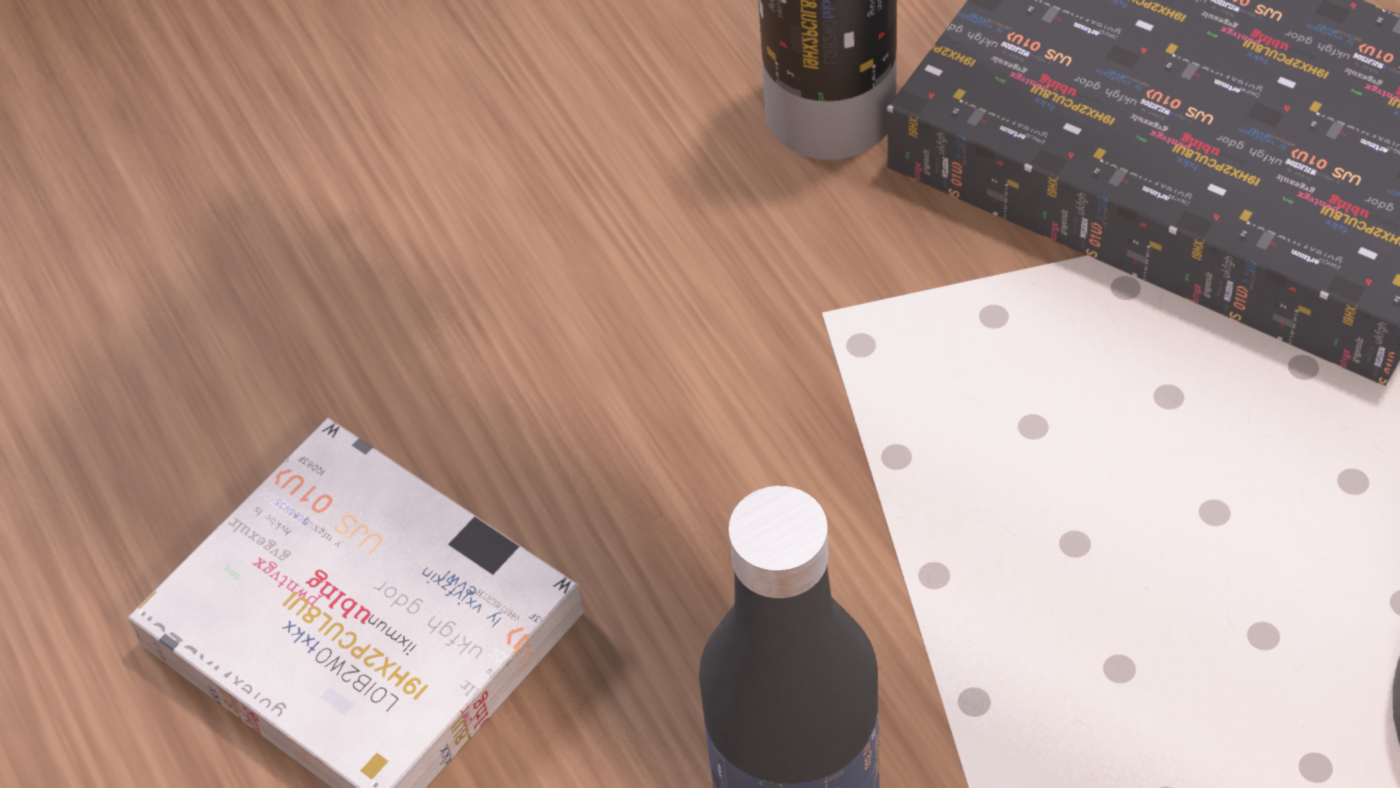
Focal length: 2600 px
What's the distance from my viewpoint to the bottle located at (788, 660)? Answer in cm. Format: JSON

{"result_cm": 82.9}

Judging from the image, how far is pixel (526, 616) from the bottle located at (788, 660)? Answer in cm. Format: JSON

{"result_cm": 21.3}

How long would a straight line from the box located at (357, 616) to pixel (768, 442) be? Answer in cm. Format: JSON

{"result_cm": 18.8}

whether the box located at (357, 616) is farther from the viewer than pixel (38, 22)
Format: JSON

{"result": false}

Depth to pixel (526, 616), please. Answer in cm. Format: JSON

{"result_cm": 101.9}

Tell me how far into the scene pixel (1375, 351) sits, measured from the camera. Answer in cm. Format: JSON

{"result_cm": 106.8}

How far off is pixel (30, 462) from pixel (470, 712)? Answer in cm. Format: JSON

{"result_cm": 23.9}

